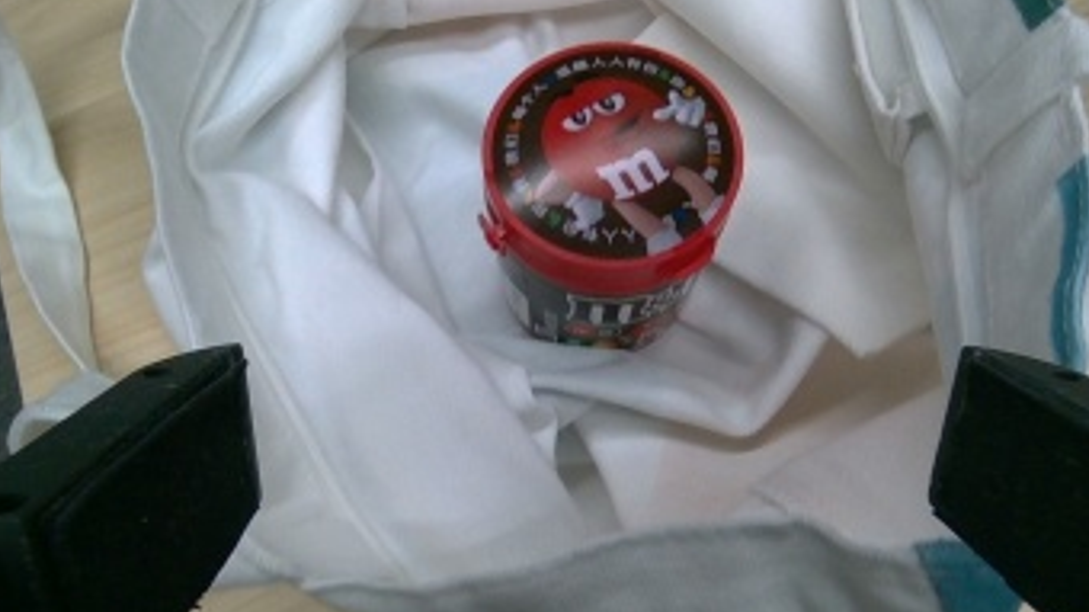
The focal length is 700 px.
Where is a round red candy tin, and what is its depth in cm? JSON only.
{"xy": [613, 145], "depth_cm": 16.7}
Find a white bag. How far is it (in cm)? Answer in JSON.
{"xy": [446, 456], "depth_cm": 16.6}
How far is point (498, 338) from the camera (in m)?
0.22
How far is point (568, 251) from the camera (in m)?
0.16
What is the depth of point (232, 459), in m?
0.09
